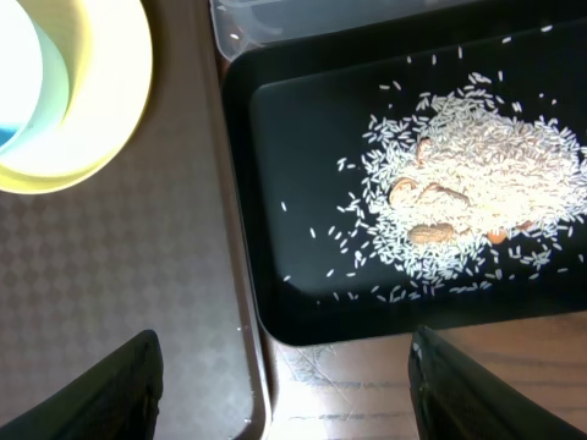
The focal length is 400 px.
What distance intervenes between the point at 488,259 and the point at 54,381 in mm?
338

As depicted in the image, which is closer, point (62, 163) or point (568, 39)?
point (568, 39)

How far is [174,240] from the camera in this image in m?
0.291

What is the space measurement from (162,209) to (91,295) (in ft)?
0.289

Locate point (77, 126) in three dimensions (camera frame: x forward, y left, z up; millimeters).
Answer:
(291, 163, 71)

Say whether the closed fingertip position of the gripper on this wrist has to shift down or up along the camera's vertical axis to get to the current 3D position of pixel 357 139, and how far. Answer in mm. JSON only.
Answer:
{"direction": "up", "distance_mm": 90}

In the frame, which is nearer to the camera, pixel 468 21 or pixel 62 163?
pixel 468 21

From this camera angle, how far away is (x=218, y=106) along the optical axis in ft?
0.930

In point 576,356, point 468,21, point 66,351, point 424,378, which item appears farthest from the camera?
point 66,351

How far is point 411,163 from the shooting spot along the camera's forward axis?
27.4 centimetres

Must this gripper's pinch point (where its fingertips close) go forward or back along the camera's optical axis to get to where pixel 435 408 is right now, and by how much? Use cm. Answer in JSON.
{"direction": "back", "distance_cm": 2.1}

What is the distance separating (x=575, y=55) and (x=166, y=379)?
1.189 ft

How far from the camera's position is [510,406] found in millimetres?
62

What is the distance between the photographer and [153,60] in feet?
0.940

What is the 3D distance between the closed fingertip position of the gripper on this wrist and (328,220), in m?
0.191

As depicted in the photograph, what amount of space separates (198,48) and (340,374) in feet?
0.844

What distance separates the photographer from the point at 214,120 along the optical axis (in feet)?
0.932

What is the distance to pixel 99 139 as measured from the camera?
28.8cm

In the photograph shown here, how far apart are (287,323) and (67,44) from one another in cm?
26.2

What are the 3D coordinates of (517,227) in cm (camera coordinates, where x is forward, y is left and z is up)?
(27.0, -15.0, -0.5)

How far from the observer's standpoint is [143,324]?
0.970 ft

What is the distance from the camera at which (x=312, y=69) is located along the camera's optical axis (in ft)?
0.893

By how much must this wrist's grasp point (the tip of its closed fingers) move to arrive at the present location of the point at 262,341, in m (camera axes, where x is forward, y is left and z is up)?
(0.196, 0.019, -0.055)

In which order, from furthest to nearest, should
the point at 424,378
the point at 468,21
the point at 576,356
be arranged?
the point at 576,356
the point at 468,21
the point at 424,378

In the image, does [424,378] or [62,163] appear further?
[62,163]

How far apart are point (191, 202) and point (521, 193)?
0.746 ft

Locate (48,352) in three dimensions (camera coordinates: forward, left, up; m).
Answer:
(0.303, 0.193, -0.105)
